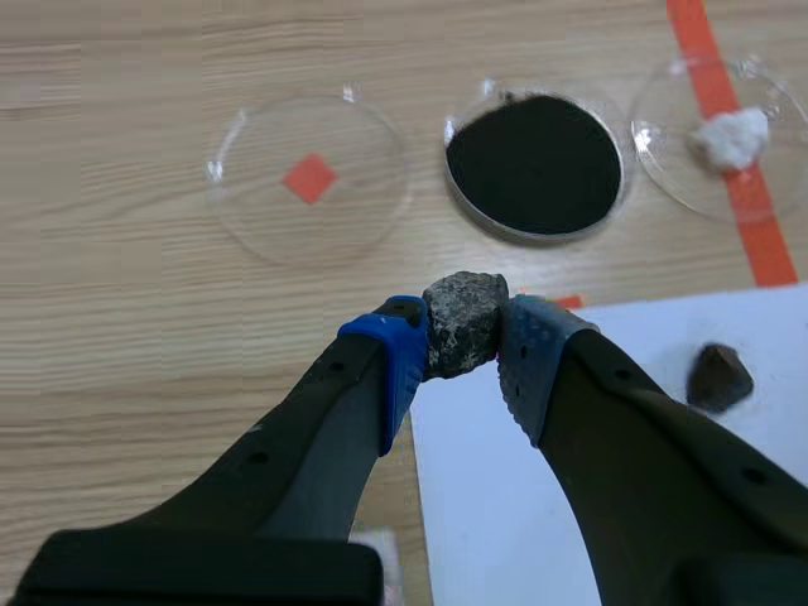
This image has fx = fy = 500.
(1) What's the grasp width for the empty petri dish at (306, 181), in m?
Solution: Roughly 0.090m
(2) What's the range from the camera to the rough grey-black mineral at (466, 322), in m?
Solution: Roughly 0.140m
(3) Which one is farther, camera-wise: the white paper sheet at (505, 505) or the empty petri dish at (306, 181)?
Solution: The empty petri dish
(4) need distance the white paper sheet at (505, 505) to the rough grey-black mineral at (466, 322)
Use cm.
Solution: Roughly 8.8cm
